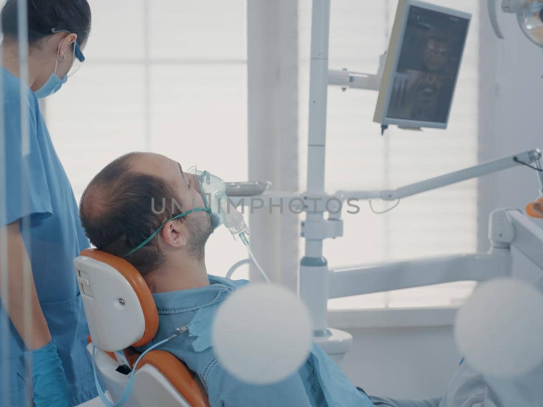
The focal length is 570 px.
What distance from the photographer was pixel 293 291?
237 centimetres

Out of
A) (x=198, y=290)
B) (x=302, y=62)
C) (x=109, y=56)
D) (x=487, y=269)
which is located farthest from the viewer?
(x=302, y=62)

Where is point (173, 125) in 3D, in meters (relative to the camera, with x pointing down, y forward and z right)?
(-0.21, 1.58, -0.27)

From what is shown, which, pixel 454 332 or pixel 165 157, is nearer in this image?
pixel 165 157

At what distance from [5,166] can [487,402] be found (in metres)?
0.97

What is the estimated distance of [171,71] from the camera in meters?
1.72

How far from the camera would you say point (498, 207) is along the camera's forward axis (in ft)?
8.26

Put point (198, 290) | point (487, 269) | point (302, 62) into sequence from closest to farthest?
1. point (198, 290)
2. point (487, 269)
3. point (302, 62)

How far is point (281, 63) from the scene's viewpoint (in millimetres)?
2264

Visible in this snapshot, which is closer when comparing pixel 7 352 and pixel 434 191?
pixel 7 352

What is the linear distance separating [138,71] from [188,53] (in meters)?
0.26

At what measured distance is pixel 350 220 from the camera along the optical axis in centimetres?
246

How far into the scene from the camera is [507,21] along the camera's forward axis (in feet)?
8.14

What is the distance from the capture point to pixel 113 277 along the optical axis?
2.98 feet

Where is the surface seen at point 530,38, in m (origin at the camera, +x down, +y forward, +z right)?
(-0.47, 1.64, 0.73)

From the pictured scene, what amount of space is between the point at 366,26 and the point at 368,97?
0.29m

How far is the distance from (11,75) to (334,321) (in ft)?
5.60

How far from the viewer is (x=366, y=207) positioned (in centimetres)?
248

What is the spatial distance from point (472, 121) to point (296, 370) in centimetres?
179

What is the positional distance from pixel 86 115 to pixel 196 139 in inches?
13.4

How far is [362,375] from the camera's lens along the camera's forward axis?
91.8 inches

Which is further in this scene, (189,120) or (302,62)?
(302,62)

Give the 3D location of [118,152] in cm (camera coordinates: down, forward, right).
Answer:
(-13, 145, -39)
